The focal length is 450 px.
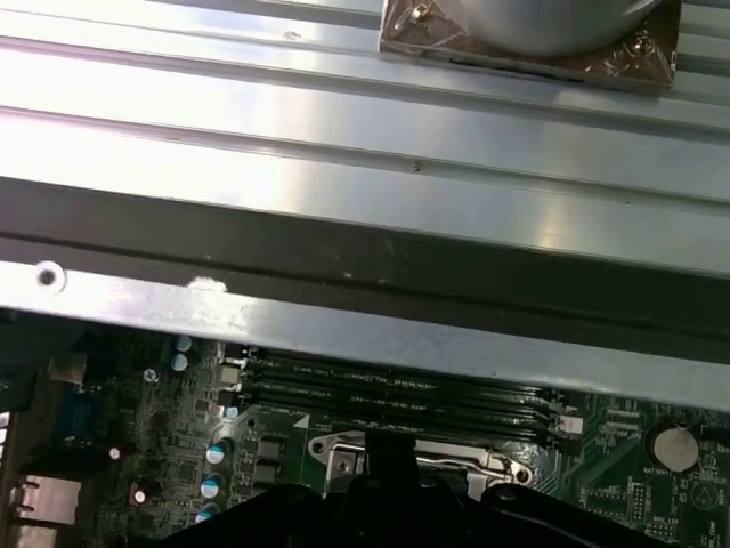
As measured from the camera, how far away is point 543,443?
0.205 m

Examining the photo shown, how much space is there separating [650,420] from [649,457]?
16mm

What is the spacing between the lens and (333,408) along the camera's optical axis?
0.207 meters

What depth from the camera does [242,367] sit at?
194 millimetres

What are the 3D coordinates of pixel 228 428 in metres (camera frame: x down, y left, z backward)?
(0.069, 0.061, -0.207)

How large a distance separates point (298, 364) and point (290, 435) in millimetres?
33

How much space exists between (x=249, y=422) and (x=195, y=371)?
0.034 meters

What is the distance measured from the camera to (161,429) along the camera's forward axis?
0.679ft

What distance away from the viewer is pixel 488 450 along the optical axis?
204 millimetres

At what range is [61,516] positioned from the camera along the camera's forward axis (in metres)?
0.176

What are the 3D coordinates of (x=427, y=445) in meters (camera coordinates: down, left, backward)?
(0.076, -0.029, -0.205)

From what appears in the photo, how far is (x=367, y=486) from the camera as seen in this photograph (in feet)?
0.365

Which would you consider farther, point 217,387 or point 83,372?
point 217,387

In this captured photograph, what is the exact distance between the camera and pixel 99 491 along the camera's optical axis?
195 millimetres

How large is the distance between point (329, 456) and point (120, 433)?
0.097m

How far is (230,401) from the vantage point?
0.190 metres

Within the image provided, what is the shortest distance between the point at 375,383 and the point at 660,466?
13.6 centimetres

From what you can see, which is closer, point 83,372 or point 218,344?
point 83,372

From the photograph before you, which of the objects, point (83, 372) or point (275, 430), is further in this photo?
point (275, 430)

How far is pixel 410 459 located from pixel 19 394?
0.502ft

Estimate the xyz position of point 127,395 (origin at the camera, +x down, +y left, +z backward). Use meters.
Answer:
(0.054, 0.109, -0.208)
